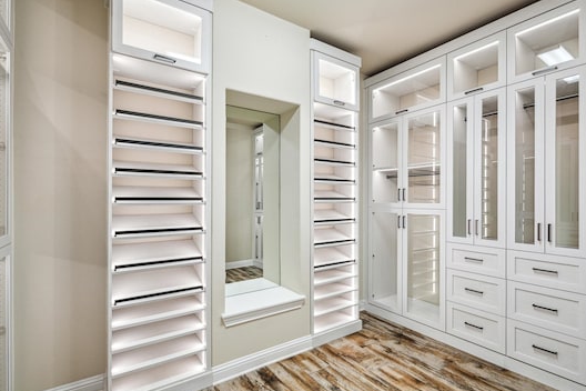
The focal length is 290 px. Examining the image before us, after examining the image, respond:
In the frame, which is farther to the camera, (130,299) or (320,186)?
(320,186)

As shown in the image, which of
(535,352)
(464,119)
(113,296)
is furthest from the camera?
(464,119)

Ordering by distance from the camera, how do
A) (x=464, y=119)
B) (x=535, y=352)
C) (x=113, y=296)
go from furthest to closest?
(x=464, y=119)
(x=535, y=352)
(x=113, y=296)

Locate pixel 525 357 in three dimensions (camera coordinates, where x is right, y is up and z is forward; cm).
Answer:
(188, -132, 250)

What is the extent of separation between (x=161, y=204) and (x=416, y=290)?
9.45 ft

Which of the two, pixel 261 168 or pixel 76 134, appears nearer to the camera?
pixel 76 134

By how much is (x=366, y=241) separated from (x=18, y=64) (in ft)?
12.2

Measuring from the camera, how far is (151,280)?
81.7 inches

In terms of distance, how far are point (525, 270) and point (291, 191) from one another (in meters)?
2.06

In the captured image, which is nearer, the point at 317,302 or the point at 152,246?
the point at 152,246

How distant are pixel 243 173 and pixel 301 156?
60cm

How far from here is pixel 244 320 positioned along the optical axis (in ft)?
7.87

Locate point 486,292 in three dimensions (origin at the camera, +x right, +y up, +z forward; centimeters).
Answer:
(173, -88, 275)

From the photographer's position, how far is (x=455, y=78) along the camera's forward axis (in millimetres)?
3006

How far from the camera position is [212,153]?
226 cm

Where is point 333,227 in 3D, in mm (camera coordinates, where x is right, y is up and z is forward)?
(440, -358, 3329)

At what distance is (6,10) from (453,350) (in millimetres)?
4332

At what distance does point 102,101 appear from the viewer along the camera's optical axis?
82.7 inches

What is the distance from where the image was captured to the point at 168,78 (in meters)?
2.17

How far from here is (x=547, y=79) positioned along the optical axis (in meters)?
2.44

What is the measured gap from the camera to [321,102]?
2920 mm

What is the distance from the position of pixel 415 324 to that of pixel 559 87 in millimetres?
2499

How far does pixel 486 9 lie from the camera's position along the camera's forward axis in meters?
2.66
